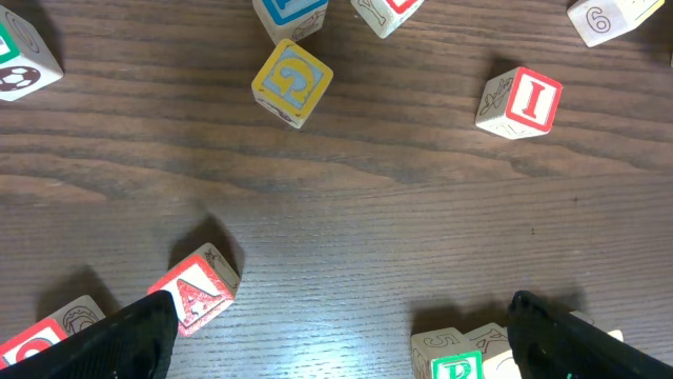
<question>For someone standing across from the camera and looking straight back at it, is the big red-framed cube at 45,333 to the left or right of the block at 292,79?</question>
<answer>right</answer>
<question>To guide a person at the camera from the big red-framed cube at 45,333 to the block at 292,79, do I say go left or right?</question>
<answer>right</answer>
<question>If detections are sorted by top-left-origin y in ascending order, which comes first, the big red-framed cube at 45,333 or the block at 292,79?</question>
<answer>the block</answer>
